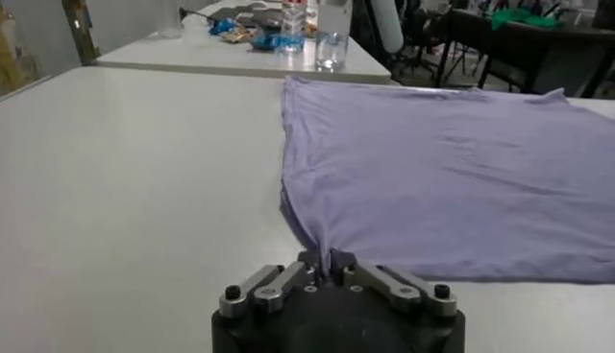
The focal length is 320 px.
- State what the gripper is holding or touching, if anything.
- The gripper is pinching a corner of the purple cloth.
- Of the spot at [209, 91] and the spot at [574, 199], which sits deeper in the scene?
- The spot at [209, 91]
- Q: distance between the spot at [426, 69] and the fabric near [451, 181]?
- 3998 millimetres
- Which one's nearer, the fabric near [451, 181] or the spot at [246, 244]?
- The spot at [246, 244]
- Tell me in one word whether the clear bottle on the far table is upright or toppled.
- Upright
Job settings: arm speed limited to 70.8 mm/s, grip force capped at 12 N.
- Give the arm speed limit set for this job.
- 70.8 mm/s
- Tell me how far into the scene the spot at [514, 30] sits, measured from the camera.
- 2068 millimetres
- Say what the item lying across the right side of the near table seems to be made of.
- It seems to be made of soft, thin fabric.
